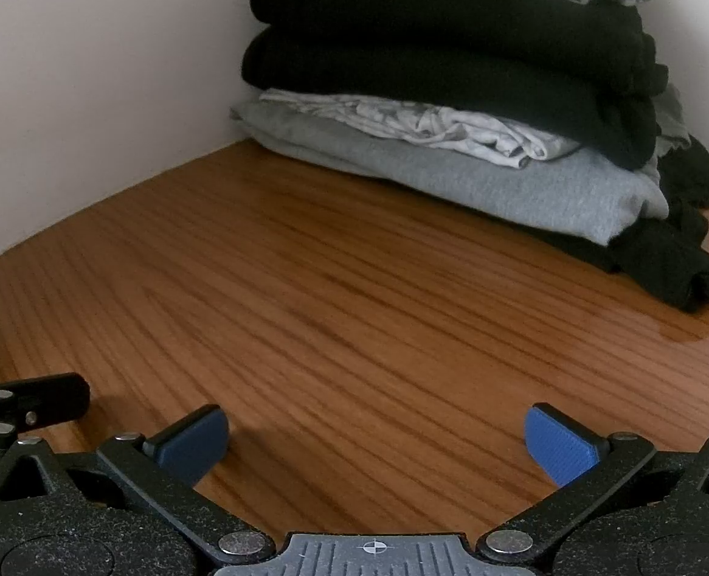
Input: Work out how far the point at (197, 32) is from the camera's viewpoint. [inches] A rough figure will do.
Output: Around 14in
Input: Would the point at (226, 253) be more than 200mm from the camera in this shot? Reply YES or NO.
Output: YES
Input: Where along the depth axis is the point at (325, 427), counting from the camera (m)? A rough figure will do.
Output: Around 0.17m
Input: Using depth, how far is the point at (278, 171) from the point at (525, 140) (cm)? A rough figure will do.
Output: Around 21cm
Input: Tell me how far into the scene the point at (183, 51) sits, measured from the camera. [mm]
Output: Around 349mm
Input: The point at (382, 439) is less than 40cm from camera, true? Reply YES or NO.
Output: YES
